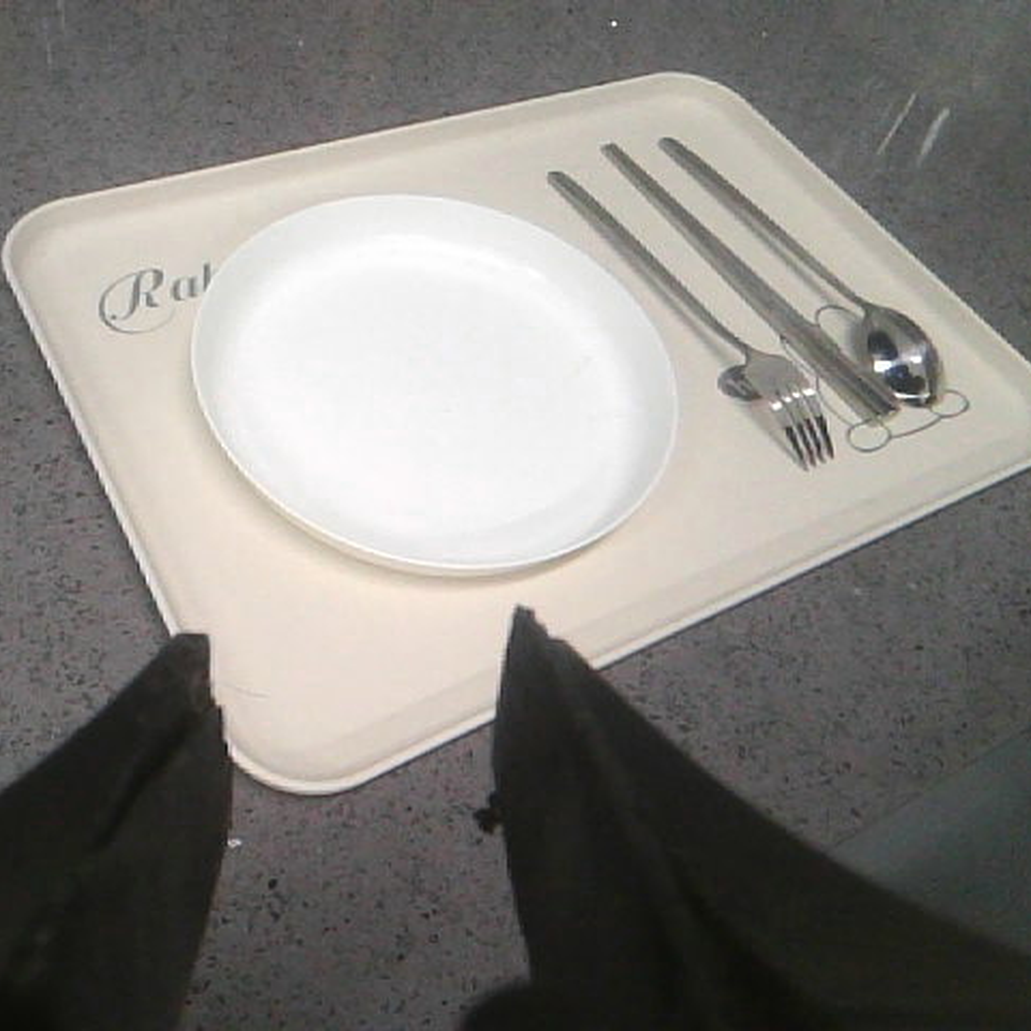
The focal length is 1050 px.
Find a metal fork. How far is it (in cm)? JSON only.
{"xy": [754, 372], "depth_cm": 42.9}
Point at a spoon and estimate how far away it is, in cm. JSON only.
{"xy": [892, 351], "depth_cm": 44.8}
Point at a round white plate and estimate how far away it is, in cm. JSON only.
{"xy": [432, 376], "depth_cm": 40.8}
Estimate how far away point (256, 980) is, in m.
0.279
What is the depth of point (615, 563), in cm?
37.1
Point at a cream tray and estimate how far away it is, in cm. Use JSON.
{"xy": [331, 666], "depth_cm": 33.4}
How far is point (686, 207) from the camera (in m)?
0.493
